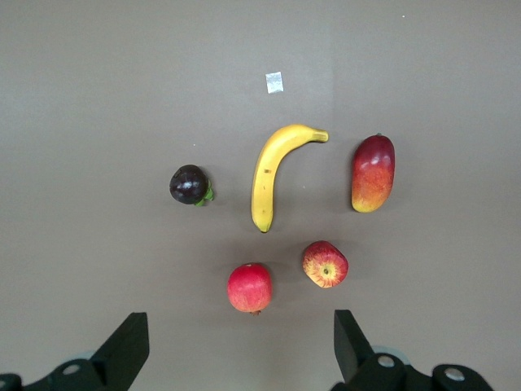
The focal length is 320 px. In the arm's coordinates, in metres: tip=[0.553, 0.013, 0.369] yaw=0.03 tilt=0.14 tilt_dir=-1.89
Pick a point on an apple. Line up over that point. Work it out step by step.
Apple: at (325, 263)
Spot straight below the gripper: (266, 192)
Error right in the picture: about 0.090 m
Error up in the picture: about -0.107 m
Picture right, in the arm's axes = (cos(yaw), sin(yaw)) = (cos(0.03), sin(0.03)) = (1.000, 0.030)
Picture up, in the arm's axes = (-sin(yaw), cos(yaw)) = (-0.030, 1.000)
Move = error right * picture right + error up * picture up = 0.090 * (1.000, 0.030) + (-0.107) * (-0.030, 1.000) = (0.093, -0.104) m
Goal = tip + move = (0.553, 0.013) + (0.093, -0.104) = (0.646, -0.091) m
Length of the move = sqrt(0.093^2 + (-0.104)^2) = 0.140 m
Lined up to begin with (within 0.02 m)? 0.140 >= 0.02, so no
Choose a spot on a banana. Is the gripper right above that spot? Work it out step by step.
Banana: at (272, 175)
Spot straight below the gripper: (266, 192)
Error right in the picture: about 0.009 m
Error up in the picture: about 0.026 m
Picture right, in the arm's axes = (cos(yaw), sin(yaw)) = (cos(0.03), sin(0.03)) = (1.000, 0.030)
Picture up, in the arm's axes = (-sin(yaw), cos(yaw)) = (-0.030, 1.000)
Move = error right * picture right + error up * picture up = 0.009 * (1.000, 0.030) + 0.026 * (-0.030, 1.000) = (0.008, 0.026) m
Goal = tip + move = (0.553, 0.013) + (0.008, 0.026) = (0.561, 0.039) m
Length of the move = sqrt(0.008^2 + 0.026^2) = 0.027 m
Lined up (within 0.02 m)? 0.027 >= 0.02, so no
